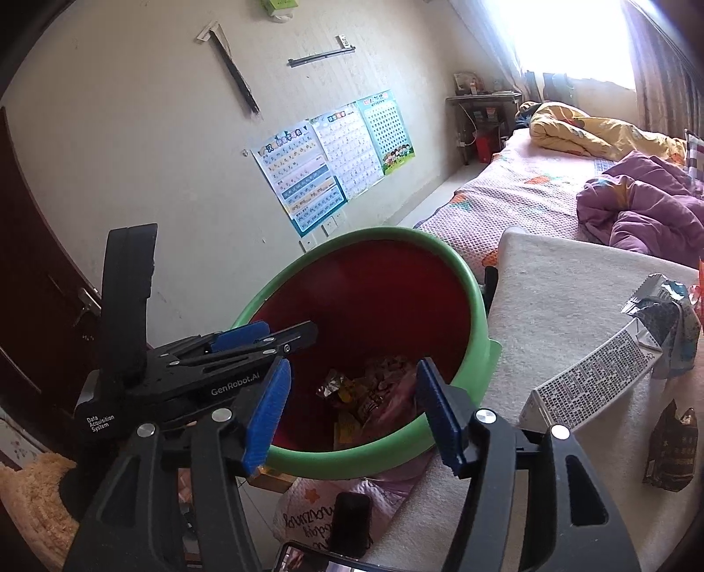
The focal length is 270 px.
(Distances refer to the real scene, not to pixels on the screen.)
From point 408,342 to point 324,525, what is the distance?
47.3 cm

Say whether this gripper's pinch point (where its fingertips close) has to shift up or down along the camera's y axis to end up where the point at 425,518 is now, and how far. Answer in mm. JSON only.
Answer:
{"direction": "down", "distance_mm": 111}

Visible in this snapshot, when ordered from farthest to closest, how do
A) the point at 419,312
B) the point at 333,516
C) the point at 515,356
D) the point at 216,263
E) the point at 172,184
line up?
the point at 216,263 → the point at 172,184 → the point at 333,516 → the point at 419,312 → the point at 515,356

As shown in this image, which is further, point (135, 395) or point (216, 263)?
point (216, 263)

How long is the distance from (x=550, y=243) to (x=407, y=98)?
2.038 metres

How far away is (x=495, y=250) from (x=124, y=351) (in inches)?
32.91

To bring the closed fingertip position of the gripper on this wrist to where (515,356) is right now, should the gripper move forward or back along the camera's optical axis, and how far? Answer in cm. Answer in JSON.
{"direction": "forward", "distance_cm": 5.7}

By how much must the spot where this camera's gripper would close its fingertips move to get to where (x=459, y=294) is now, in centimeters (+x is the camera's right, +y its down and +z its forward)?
(8.7, -3.8, 8.2)

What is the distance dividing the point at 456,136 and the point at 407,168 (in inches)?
35.10

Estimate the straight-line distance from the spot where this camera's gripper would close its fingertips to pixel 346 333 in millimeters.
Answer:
235

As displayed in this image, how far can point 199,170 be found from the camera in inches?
39.65

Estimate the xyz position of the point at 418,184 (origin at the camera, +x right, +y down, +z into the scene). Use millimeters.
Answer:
(532, -905, 2004)

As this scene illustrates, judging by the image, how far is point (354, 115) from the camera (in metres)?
1.428

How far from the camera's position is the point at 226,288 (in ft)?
4.220

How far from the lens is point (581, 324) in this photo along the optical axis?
0.566 ft

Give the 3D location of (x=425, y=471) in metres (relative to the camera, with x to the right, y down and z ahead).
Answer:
(0.052, 0.123, 0.157)

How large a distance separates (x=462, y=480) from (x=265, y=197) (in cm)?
139.0

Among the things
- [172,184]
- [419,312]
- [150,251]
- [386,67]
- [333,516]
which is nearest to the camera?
[150,251]

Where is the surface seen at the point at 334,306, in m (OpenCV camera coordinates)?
(-0.022, 0.013, 0.338)

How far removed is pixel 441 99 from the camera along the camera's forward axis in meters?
1.888

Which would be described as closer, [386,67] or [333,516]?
[333,516]

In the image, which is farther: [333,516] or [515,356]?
[333,516]

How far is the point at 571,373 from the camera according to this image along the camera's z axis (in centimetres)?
11.3

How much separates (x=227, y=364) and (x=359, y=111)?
1.794m

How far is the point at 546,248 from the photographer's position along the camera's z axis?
245 mm

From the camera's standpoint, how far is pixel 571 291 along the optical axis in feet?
0.649

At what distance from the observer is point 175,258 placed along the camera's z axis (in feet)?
3.512
